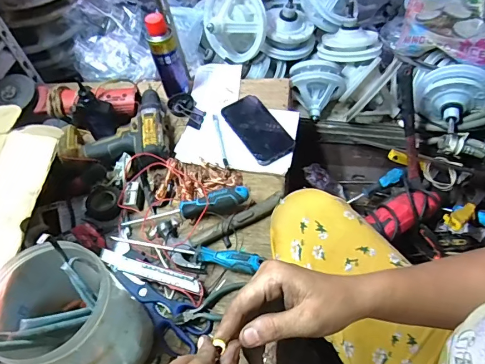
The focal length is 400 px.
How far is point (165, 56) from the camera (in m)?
0.76
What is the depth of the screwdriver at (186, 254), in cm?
61.2
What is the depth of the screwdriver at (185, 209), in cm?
65.0
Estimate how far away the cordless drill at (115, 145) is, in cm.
74.8
